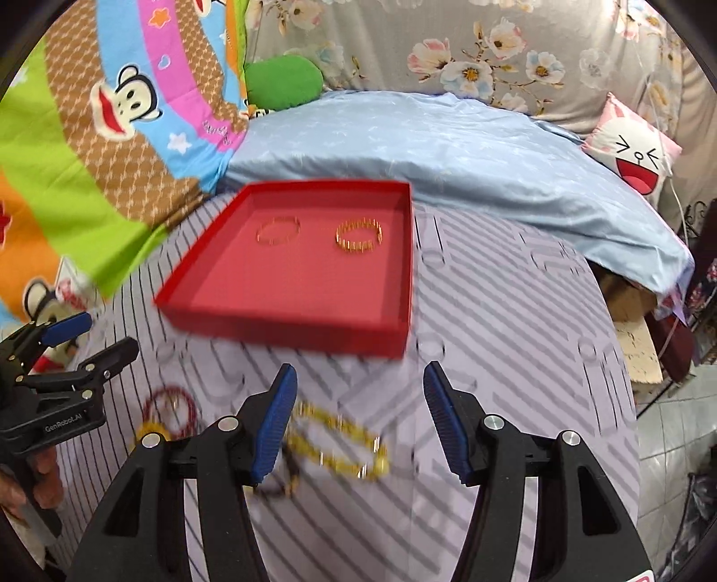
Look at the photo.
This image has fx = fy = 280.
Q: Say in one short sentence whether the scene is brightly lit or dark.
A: The scene is brightly lit.
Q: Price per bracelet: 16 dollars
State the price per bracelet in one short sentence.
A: The price per bracelet is 16 dollars.
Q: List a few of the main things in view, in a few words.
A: Red tray, bracelets, pillows, striped sheet, grippers
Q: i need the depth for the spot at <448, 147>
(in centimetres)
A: 49.8
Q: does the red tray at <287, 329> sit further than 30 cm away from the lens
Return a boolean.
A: false
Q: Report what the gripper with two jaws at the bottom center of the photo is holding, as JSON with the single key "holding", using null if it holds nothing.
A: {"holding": null}
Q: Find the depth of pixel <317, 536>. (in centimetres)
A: 13.8
